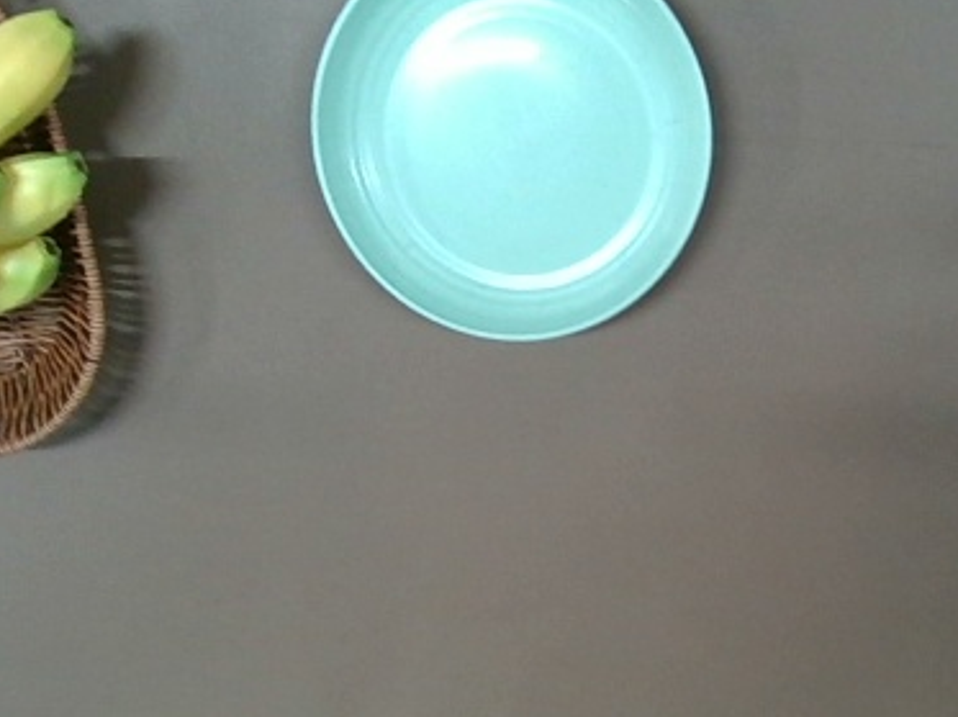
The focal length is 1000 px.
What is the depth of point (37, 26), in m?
0.46
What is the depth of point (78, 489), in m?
0.61
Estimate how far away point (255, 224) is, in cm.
53.8
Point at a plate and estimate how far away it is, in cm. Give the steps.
Location: (512, 127)
Edge pixels: (312, 131), (712, 131)
Size in the image = 712 - 312 = 400 px
Physical size ≈ 19.8 cm
Depth = focal length × physical size / size in the image = 1000 × 19.8 / 400 = 49.5 cm
